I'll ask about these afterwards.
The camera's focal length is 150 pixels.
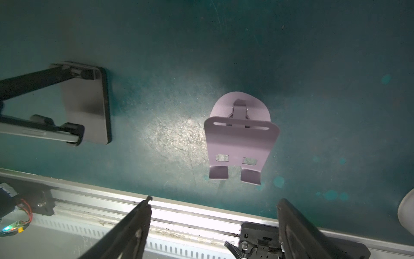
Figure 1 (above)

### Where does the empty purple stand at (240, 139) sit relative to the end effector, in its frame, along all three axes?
2.2 cm right, 2.4 cm up and 4.1 cm forward

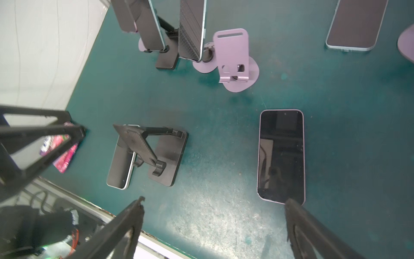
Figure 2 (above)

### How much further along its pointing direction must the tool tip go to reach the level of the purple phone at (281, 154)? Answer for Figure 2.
13.7 cm

